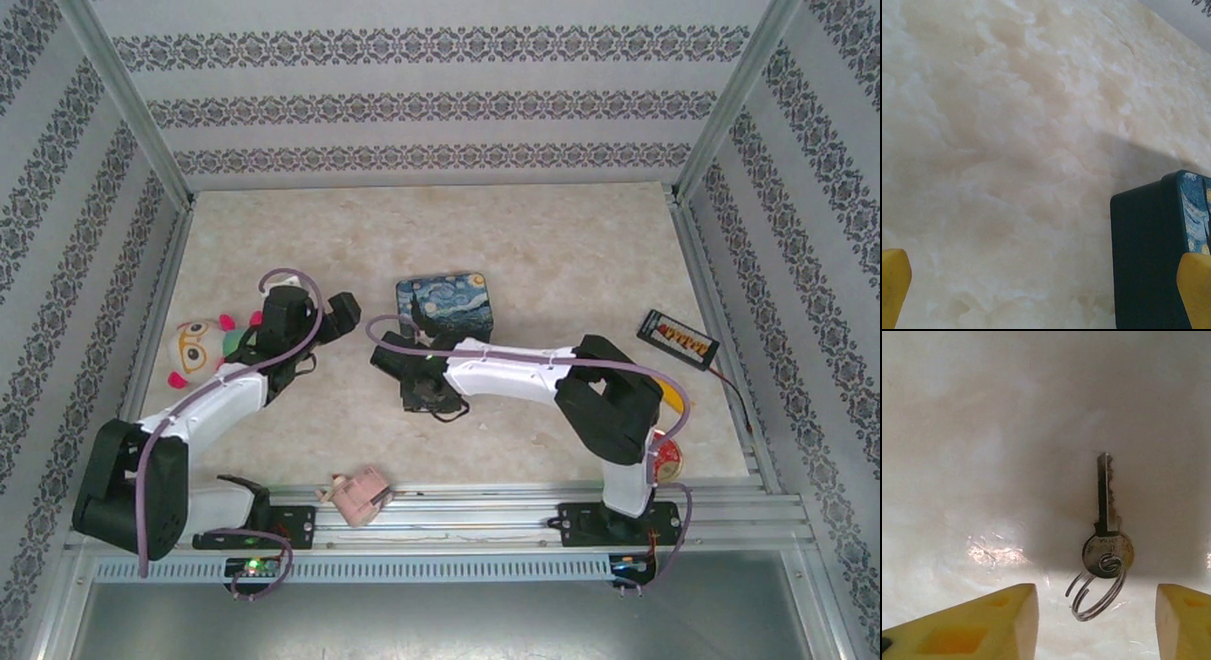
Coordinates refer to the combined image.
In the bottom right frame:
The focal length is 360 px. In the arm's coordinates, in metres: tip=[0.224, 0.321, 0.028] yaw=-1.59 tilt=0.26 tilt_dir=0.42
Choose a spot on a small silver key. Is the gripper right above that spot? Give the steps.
Small silver key: pixel (1105, 518)
Going straight down, the gripper lands at: (1103, 566)
Gap right in the image ≈ 0.000 m
Gap up in the image ≈ 0.016 m
Image right, in the arm's axes = (cos(yaw), sin(yaw)) = (cos(-1.59), sin(-1.59)) = (-0.019, -1.000)
Image up, in the arm's axes = (-sin(yaw), cos(yaw)) = (1.000, -0.019)
Move = gap right · image right + gap up · image up = 0.000 · (-0.019, -1.000) + 0.016 · (1.000, -0.019) = (0.016, 0.000) m
New position = tip + move = (0.224, 0.321) + (0.016, 0.000) = (0.240, 0.321) m
Length of the move = √(0.016² + 0.000²) = 0.016 m
Lined up (within 0.02 m)? 0.016 < 0.02, so yes
